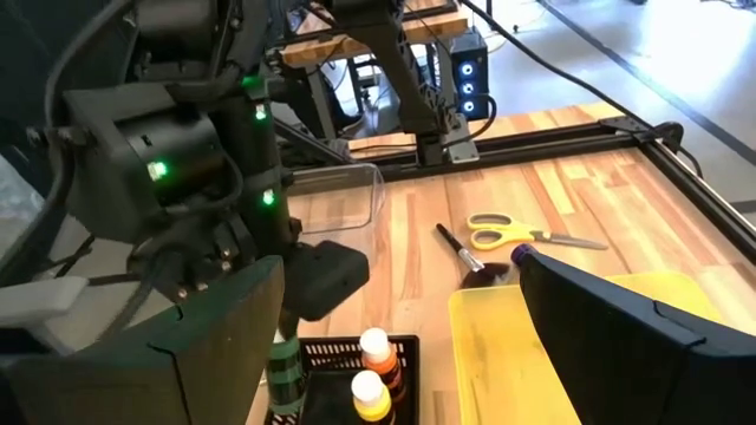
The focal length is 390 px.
Which way, right or left, must a person slide the yellow tray near [508, 381] in this image to put it in line with the gripper?
=> Left
left or right: which way does the yellow tray near [508, 381] go to reach the paint bottle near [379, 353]?
=> Left
Hey, if I nudge the gripper 0.1 metres forward, are the fingertips going to end up past the yellow tray near [508, 381]? Return a boolean.
=> False
